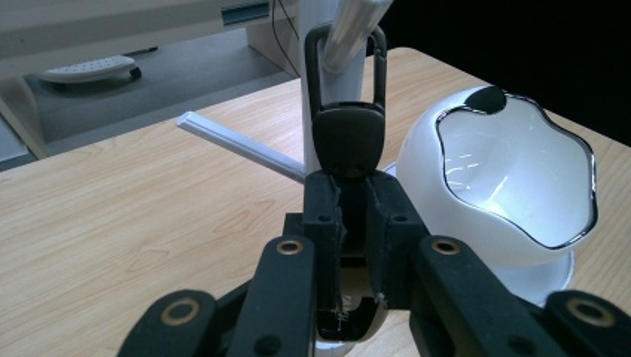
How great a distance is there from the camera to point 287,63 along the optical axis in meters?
1.719

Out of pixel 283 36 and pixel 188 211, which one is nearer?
pixel 188 211

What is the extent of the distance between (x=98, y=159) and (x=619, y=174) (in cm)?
55.4

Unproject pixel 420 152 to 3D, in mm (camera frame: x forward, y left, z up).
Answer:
(216, -70, 18)

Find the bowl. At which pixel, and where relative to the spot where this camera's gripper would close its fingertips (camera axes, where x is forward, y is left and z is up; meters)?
(514,179), offset (0.159, -0.159, 0.007)

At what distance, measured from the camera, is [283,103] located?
1.411 feet

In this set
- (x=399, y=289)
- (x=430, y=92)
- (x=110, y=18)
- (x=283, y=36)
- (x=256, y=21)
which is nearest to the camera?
(x=399, y=289)

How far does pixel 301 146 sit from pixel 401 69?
25.1cm

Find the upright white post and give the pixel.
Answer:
(335, 87)

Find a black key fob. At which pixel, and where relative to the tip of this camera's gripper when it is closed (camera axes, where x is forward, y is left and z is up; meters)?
(347, 137), offset (-0.011, 0.000, 0.020)

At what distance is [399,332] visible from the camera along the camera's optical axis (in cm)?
22.1

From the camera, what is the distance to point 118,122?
1422 mm

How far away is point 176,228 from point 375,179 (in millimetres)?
228

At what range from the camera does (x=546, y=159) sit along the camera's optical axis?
0.251m

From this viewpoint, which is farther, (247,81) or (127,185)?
(247,81)

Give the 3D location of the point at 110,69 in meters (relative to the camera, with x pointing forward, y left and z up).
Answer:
(1.581, 1.011, 0.541)

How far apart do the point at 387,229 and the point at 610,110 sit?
76.4 cm

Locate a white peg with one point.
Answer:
(356, 26)

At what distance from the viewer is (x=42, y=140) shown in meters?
1.296

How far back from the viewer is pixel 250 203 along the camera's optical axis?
0.303 meters

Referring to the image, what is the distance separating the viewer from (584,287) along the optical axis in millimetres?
248
